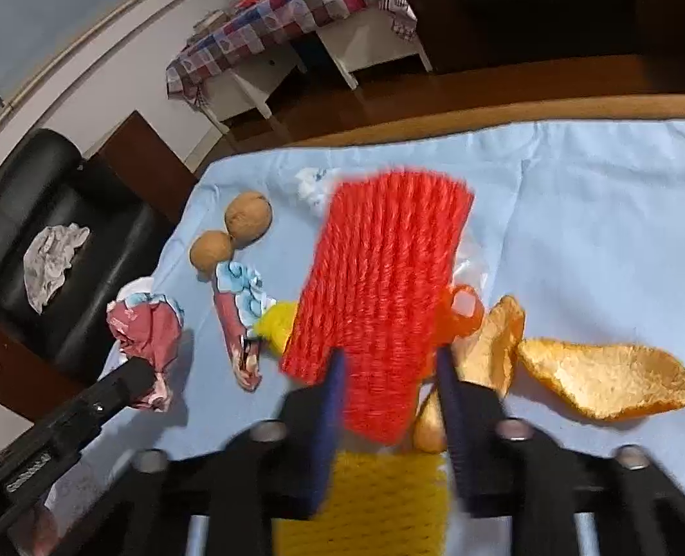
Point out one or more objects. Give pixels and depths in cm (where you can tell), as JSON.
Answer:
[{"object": "torn red-and-white wrapper strip", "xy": [238, 330], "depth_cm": 21.8}, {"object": "orange foam net", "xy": [383, 285]}, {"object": "yellow foam net", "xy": [370, 517]}]

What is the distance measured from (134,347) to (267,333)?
0.253 ft

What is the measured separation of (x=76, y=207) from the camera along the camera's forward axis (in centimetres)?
119.1

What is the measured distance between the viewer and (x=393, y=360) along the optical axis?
0.120 m

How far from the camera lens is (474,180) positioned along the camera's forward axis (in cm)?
21.4

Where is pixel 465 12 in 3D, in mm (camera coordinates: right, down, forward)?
(356, -817, 974)

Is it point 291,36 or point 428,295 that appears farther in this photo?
point 291,36

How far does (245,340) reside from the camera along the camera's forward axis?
21.5cm

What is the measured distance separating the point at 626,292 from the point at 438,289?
0.297 ft

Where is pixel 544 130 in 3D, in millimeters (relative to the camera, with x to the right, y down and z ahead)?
(119, -88, 202)

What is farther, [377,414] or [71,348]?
[71,348]

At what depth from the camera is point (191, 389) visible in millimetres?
248

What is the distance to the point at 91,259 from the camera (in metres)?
1.023

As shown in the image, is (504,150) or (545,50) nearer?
(504,150)

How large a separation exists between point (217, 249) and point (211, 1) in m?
2.243

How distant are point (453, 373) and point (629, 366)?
77 mm

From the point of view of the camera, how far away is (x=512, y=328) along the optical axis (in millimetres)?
144

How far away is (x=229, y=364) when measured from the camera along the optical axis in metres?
0.241
